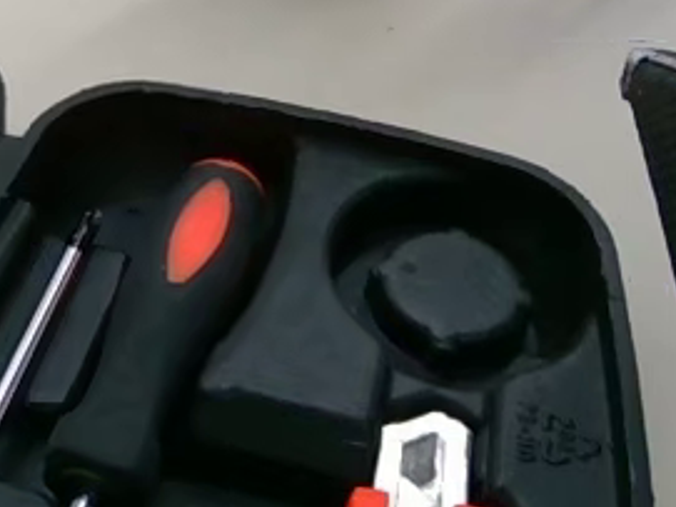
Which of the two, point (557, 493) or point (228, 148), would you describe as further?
point (228, 148)

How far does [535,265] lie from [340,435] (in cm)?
7.6

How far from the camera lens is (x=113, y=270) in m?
0.236

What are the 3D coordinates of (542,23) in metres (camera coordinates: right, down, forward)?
(0.071, -0.081, 0.348)

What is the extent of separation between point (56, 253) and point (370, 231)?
78mm

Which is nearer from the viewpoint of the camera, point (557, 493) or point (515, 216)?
point (557, 493)

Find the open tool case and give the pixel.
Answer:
(584, 423)

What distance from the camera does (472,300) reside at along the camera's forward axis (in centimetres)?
23.7

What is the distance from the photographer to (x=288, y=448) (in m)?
0.203

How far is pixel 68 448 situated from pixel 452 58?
0.197 meters

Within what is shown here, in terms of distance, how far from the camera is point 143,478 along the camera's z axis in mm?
186

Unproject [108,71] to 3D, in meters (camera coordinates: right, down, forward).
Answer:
(-0.074, -0.058, 0.304)

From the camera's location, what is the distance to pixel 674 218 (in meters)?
0.093

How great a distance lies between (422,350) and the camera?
9.08 inches

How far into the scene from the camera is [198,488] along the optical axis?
0.204 m

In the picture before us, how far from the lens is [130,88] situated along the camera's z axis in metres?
0.256

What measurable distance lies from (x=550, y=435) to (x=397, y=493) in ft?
0.108
